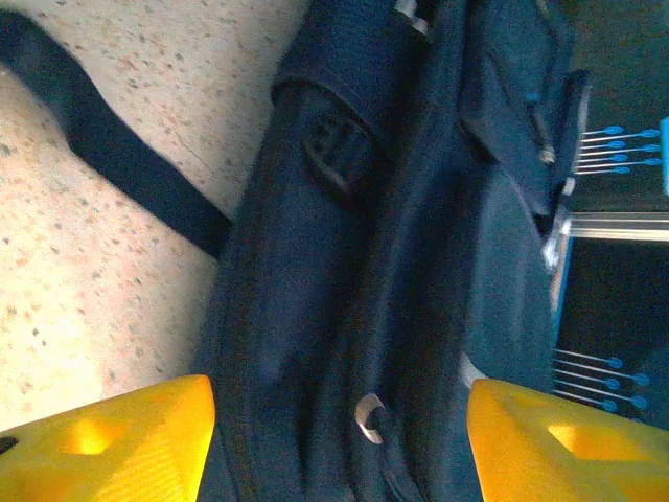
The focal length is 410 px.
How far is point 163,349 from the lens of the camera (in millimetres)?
188

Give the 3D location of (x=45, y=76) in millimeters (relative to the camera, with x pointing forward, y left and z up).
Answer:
(146, 105, 63)

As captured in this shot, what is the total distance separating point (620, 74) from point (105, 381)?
0.579m

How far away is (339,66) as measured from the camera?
0.171m

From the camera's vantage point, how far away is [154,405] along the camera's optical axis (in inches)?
2.95

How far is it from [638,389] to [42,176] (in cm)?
85.4

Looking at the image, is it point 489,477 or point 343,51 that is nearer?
point 489,477

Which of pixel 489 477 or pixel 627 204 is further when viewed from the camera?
pixel 627 204

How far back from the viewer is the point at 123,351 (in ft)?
0.575

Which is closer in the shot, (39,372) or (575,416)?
(575,416)

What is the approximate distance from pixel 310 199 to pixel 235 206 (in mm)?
61

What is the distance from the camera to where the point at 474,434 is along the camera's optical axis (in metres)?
0.090

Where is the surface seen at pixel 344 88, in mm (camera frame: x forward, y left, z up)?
(172, -4, 69)

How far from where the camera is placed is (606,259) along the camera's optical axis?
77.2 cm

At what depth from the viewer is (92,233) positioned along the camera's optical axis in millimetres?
163

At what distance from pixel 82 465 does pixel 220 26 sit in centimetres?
20.0

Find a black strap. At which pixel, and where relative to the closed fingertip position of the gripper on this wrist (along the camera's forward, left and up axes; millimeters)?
[105, 158], offset (71, 95, 72)

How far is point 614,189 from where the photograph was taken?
2.272ft
